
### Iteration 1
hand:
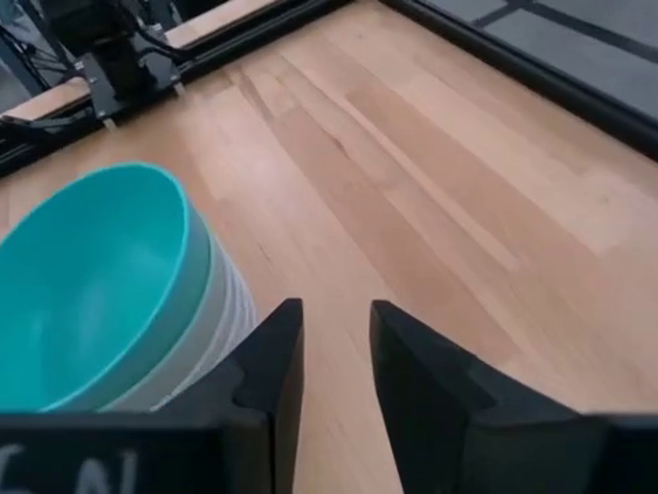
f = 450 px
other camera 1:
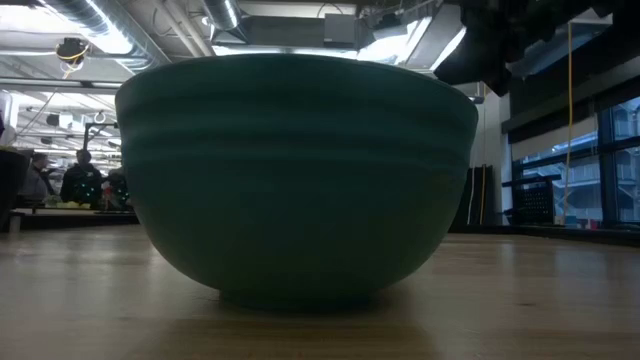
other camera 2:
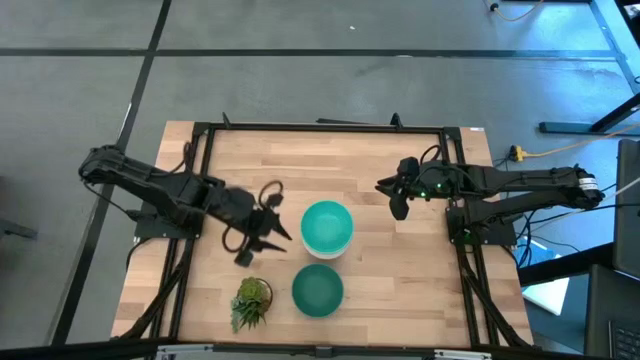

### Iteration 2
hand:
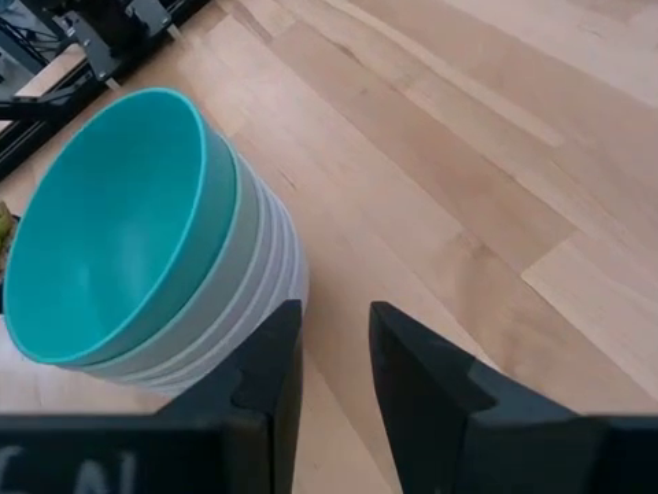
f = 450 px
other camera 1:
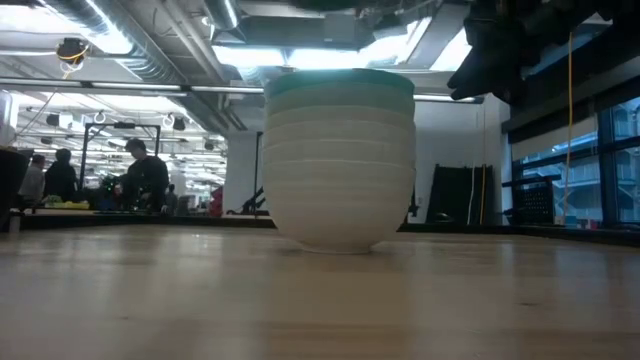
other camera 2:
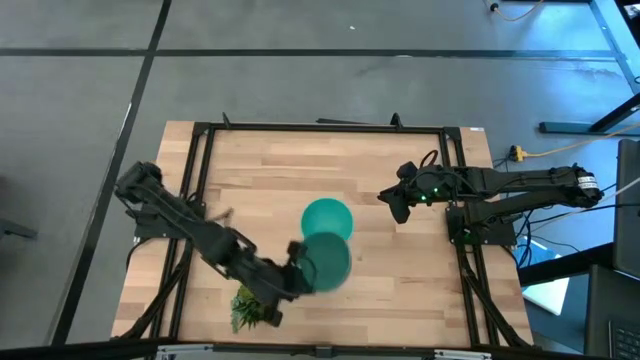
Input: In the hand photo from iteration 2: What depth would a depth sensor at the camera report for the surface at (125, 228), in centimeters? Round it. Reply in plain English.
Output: 26 cm, roughly.
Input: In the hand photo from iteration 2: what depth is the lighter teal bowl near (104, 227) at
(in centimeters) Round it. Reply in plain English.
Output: It's 26 cm away.
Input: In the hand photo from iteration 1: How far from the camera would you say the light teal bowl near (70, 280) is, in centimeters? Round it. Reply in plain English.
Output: That's 27 cm.
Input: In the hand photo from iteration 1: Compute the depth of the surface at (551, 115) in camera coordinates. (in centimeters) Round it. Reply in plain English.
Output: Looks like 42 cm.
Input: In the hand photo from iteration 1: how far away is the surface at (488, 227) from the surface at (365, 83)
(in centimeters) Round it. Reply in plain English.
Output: It comes to 25 cm.
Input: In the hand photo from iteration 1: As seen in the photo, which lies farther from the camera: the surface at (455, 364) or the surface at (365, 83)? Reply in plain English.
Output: the surface at (365, 83)
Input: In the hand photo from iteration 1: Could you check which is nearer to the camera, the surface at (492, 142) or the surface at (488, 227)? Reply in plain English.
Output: The surface at (488, 227) is nearer the lens.
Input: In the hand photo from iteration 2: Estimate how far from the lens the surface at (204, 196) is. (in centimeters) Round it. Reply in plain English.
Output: The depth is 18 cm.
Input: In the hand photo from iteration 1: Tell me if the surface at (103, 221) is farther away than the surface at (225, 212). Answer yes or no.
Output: No.
